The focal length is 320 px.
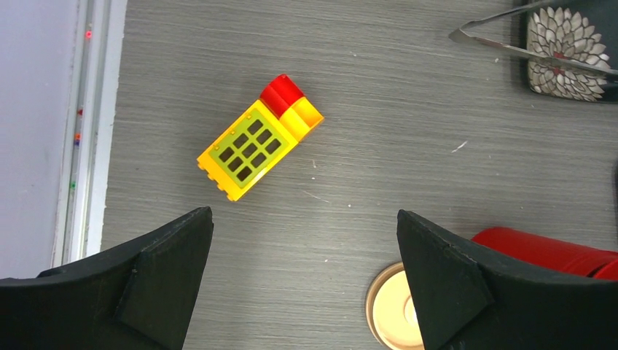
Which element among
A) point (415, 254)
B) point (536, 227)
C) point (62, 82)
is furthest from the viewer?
point (536, 227)

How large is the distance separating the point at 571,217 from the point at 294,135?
37.9cm

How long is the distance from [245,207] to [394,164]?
0.631 ft

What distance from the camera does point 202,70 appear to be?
15.01 inches

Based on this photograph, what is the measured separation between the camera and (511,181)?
40.4 cm

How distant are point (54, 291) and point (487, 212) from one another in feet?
1.448

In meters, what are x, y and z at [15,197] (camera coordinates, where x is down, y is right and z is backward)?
(0.022, -0.319, -0.339)

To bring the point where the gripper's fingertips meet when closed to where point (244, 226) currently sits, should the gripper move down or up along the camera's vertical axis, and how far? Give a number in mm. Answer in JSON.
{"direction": "down", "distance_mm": 42}

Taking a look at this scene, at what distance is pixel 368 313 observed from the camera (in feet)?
1.264

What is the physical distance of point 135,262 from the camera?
3.34 inches

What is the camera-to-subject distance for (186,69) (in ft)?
1.247

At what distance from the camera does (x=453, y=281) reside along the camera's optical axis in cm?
9.2

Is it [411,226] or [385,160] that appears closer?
[411,226]

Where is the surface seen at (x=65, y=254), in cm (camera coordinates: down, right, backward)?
(9.3, -29.2, -37.5)

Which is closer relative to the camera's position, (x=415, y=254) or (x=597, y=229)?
(x=415, y=254)

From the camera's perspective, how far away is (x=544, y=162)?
0.407 metres

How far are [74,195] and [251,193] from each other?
0.695 feet

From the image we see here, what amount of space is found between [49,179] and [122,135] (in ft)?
0.339

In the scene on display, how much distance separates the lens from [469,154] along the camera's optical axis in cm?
40.1

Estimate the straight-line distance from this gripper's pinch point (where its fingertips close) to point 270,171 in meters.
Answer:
0.241

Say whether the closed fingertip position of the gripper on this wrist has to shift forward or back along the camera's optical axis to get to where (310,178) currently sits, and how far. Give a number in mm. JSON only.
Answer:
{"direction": "forward", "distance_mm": 238}

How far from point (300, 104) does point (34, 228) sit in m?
0.344

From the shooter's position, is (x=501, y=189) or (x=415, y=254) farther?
(x=501, y=189)

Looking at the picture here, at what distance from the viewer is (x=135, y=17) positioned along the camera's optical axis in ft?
1.237

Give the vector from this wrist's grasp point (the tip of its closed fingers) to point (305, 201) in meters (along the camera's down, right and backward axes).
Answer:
(0.012, -0.001, -0.238)

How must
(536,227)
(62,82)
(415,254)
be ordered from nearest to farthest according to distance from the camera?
(415,254) < (62,82) < (536,227)

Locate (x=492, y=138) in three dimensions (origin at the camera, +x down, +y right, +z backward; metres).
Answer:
(-0.050, 0.236, -0.403)
